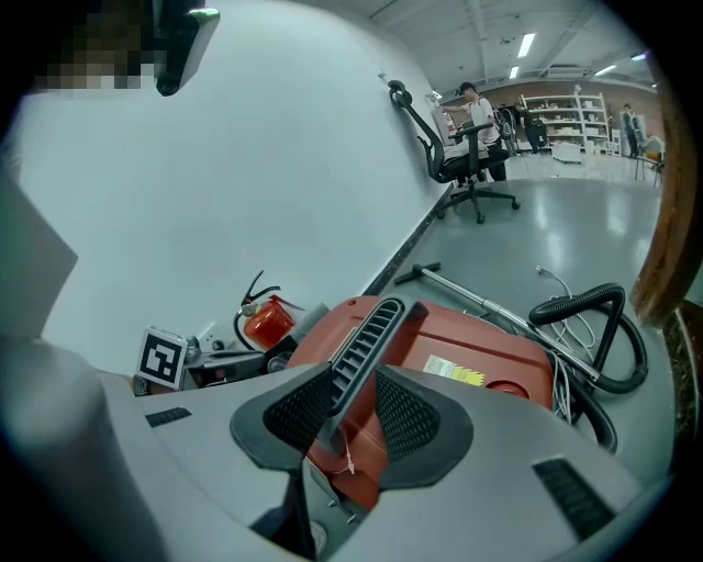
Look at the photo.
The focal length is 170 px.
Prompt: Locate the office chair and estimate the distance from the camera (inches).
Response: <467, 164>, 32.4 inches

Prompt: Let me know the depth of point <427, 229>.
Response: 48.3 inches

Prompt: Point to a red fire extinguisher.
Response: <265, 322>

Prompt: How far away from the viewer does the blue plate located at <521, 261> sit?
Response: I can't spot any blue plate.

